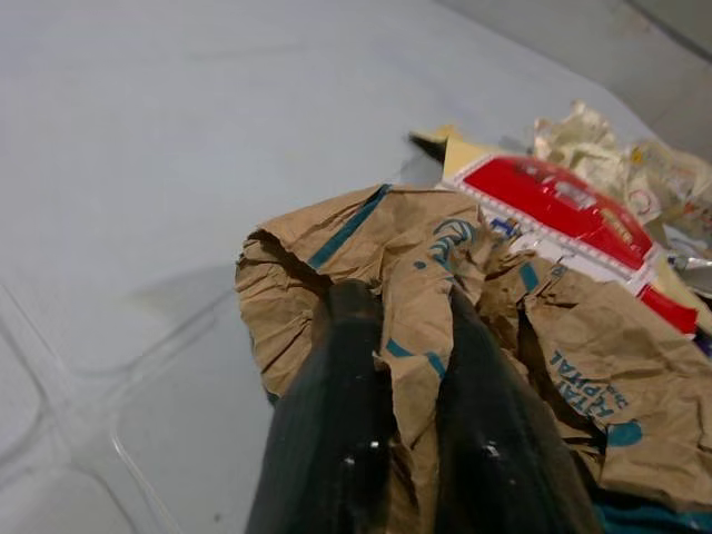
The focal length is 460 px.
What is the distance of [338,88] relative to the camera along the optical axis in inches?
10.50

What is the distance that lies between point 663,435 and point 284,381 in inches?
3.05

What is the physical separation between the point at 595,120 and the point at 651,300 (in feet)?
0.638

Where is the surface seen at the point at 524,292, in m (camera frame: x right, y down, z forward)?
(0.042, 0.006, 0.113)

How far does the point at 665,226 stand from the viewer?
27.7 cm

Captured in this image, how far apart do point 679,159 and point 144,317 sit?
1.020 ft

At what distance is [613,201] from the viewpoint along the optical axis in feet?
0.667

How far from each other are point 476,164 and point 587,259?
0.066 m

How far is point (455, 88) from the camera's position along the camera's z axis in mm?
362

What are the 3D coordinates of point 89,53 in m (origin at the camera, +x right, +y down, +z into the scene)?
(-0.112, -0.090, 0.188)

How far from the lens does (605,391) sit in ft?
0.301

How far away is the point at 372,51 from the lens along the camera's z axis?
1.111ft

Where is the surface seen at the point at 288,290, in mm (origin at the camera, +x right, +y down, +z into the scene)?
(-17, 5, 107)

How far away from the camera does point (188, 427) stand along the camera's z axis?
0.326ft

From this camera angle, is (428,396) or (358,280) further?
(358,280)

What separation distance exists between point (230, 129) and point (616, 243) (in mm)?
161

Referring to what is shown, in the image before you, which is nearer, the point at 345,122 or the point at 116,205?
the point at 116,205

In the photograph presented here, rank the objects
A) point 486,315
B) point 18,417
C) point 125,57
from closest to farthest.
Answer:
1. point 18,417
2. point 486,315
3. point 125,57

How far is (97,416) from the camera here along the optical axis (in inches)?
3.70

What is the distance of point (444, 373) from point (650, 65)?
103.4cm

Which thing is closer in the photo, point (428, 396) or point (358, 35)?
point (428, 396)

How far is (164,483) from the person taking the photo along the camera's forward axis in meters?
0.090

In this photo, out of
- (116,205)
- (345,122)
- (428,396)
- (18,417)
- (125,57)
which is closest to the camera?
(428,396)
